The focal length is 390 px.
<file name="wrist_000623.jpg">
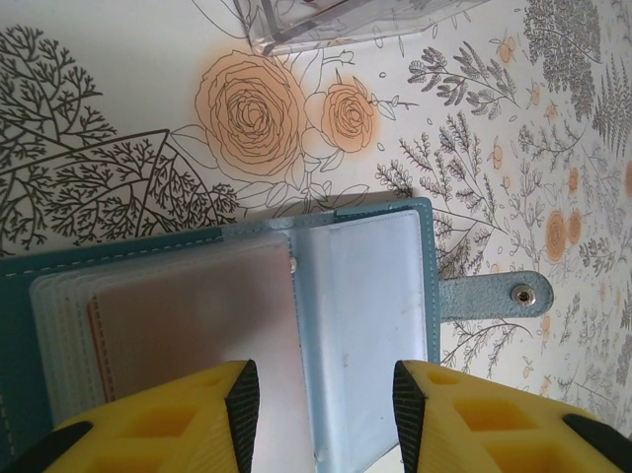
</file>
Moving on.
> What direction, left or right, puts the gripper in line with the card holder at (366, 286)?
Right.
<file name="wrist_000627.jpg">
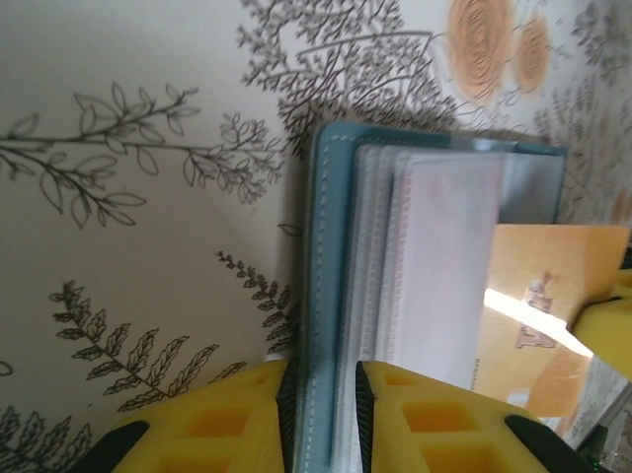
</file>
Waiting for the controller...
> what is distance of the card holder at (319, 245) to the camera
~9.0 centimeters.
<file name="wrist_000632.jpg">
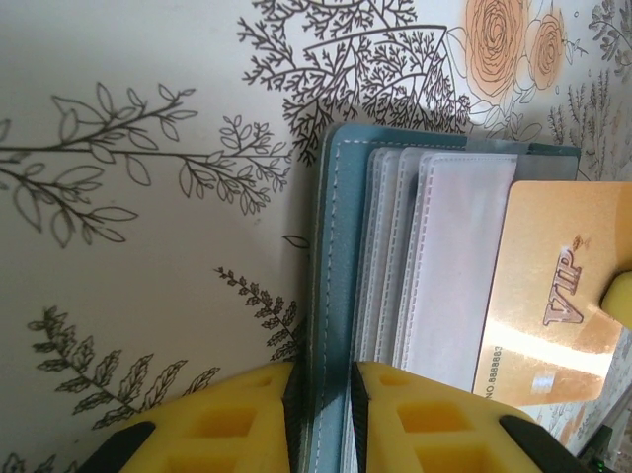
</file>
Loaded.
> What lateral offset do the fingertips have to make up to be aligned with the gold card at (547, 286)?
7.4 centimeters to the right.
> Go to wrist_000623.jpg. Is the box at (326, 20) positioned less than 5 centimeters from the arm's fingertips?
No.
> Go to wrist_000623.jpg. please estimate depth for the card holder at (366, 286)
~14.4 centimeters.
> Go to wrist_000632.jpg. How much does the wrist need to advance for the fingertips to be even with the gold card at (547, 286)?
~3.9 centimeters.
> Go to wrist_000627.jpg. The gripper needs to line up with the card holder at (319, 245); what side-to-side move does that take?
0.2 centimeters to the left.
